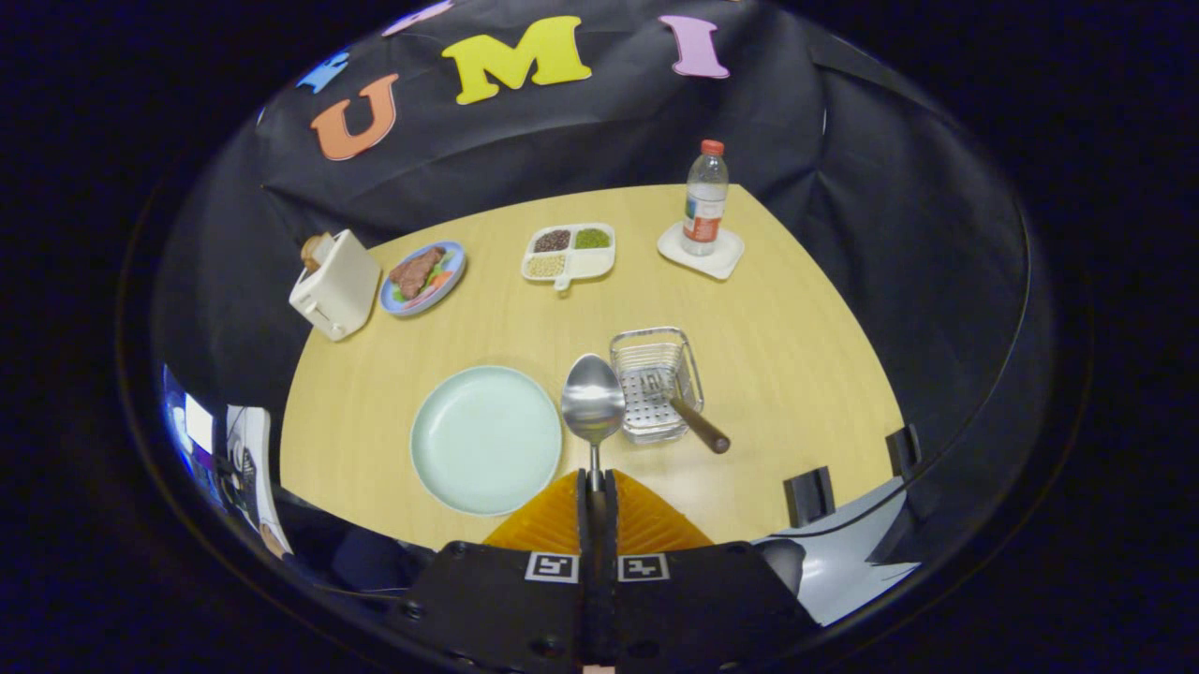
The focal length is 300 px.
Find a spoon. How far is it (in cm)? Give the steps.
Pixel: (593, 396)
Opposite edges: (571, 431), (625, 410)
Size in the image = √((625 - 571)² + (431 - 410)²) = 58 px
True size ≈ 2.9 cm
Depth = focal length · true size / size in the image = 300 · 2.9 / 58 = 15.0 cm
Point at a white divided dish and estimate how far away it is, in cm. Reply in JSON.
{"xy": [588, 263], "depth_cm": 46.6}
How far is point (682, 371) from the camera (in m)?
0.29
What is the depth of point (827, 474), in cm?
23.0
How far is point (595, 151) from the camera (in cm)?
63.0
